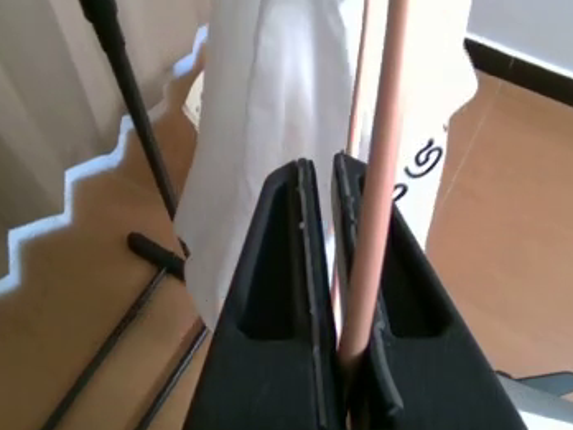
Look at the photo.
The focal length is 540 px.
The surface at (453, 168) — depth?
About 1.41 metres

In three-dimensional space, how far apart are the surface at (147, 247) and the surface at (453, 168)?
About 0.80 metres

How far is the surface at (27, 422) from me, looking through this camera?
About 1.12 metres

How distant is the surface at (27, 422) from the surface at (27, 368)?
About 0.11 metres

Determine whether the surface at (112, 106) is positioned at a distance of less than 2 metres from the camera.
Yes

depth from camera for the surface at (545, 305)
About 1.24 metres

